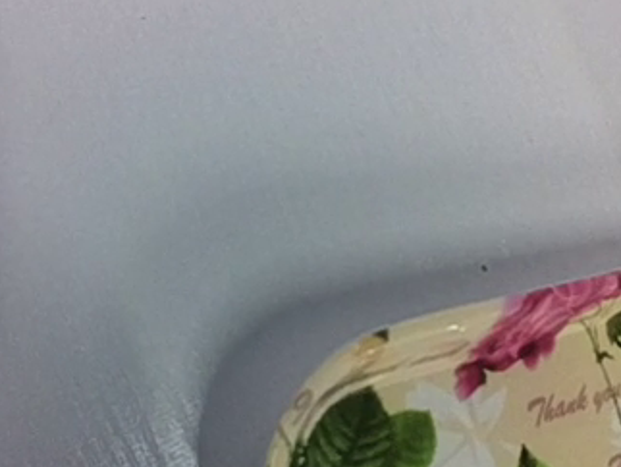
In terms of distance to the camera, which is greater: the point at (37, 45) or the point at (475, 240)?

Probably the point at (475, 240).

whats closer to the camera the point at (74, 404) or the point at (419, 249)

The point at (74, 404), by the look of it.

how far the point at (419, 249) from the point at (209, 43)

Roughly 4.9 centimeters.

